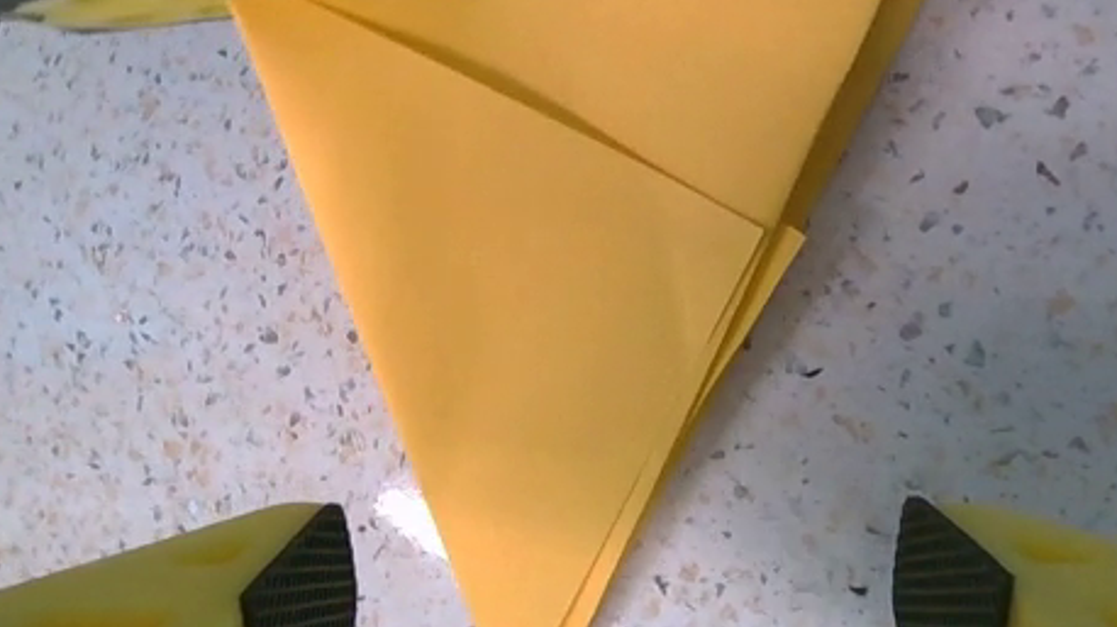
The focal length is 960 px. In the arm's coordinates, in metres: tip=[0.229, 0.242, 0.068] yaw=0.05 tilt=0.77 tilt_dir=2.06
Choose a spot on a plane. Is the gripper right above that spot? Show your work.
Plane: pixel (584, 237)
Where the gripper would land: (775, 499)
Offset right in the picture ≈ -0.021 m
Offset up in the picture ≈ 0.039 m
Picture right, in the arm's axes = (cos(yaw), sin(yaw)) = (cos(0.05), sin(0.05)) = (0.999, 0.050)
Picture up, in the arm's axes = (-sin(yaw), cos(yaw)) = (-0.050, 0.999)
Move = offset right × picture right + offset up × picture up = -0.021 × (0.999, 0.050) + 0.039 × (-0.050, 0.999) = (-0.023, 0.038) m
Target = tip + move = (0.229, 0.242) + (-0.023, 0.038) = (0.206, 0.280) m
Distance to move = √((-0.023)² + 0.038²) = 0.044 m
Lined up (within 0.02 m)? 0.044 ≥ 0.02, so no
